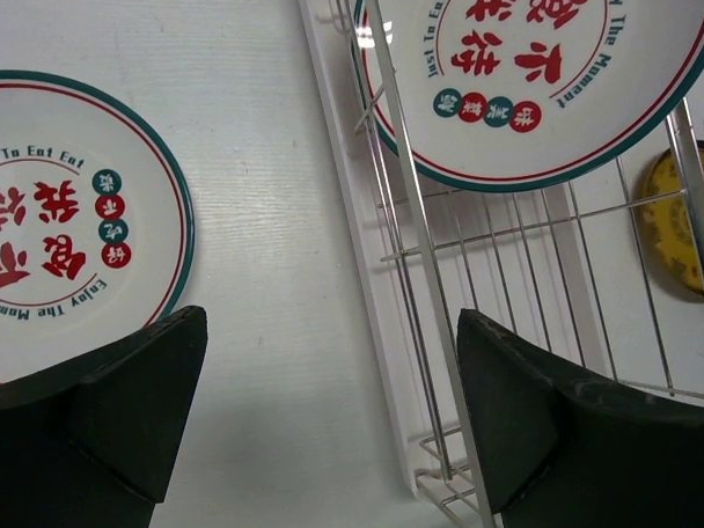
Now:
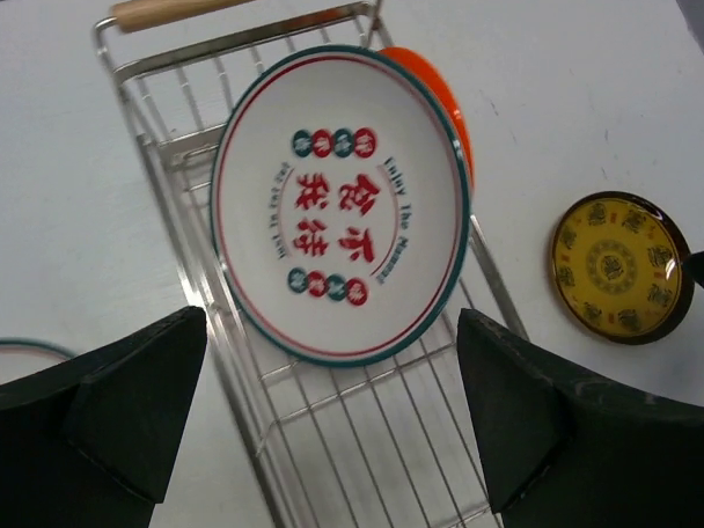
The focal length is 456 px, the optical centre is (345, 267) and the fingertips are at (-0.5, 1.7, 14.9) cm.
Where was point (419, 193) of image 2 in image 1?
[640, 3]
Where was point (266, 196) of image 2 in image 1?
[429, 4]
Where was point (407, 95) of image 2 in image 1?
out of view
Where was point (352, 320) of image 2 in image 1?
[512, 146]
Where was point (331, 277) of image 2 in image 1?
[495, 99]
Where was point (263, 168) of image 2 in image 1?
out of view
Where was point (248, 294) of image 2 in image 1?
[385, 116]
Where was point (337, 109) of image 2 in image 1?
out of view
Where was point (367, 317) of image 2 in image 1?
[533, 144]
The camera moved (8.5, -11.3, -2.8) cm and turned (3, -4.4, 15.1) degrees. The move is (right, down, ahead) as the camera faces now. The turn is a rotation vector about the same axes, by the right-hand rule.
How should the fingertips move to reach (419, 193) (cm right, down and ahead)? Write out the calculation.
In image 1: (640, 3)
Lens distortion: small
Without the rotation = (640, 3) rotated by (-3, 4.4, -15.1) degrees = (602, -50)
Parallax in y = -50 − 193 = -243 px
Pixels from centre = -50 − 267 = -317 px
Depth = (focal length × move down − pixels from centre × move ahead) / parallax = (456 × (-11.3) − (-317) × (-2.8)) / (-243) = (-5152.8 − 887.6) / (-243) = -6040.4 / (-243) = 24.9 cm
Right of the camera = (x − centre x) × depth / focal length = (419 − 345) × 24.9 / 456 = 4.0 cm
Down from the camera = (y − centre y) × depth / focal length = (193 − 267) × 24.9 / 456 = -4.0 cm
Offset = (right, down, depth) − fingertips = (4.0, -4.0, 24.9) − (-0.5, 1.7, 14.9) = (4.5, -5.7, 10.0) cm
Would the fingertips close on that exact spot? no
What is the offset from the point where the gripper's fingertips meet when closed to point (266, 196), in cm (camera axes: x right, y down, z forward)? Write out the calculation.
In image 1: (429, 4)
Lens distortion: small
Without the rotation = (429, 4) rotated by (-3, 4.4, -15.1) degrees = (395, 15)
Parallax in y = 15 − 196 = -181 px
Pixels from centre = 15 − 267 = -252 px
Depth = (focal length × move down − pixels from centre × move ahead) / parallax = (456 × (-11.3) − (-252) × (-2.8)) / (-181) = (-5152.8 − 705.6) / (-181) = -5858.4 / (-181) = 32.4 cm
Right of the camera = (x − centre x) × depth / focal length = (266 − 345) × 32.4 / 456 = -5.6 cm
Down from the camera = (y − centre y) × depth / focal length = (196 − 267) × 32.4 / 456 = -5.0 cm
Offset = (right, down, depth) − fingertips = (-5.6, -5.0, 32.4) − (-0.5, 1.7, 14.9) = (-5.1, -6.7, 17.5) cm
Would the fingertips close on that exact spot? no
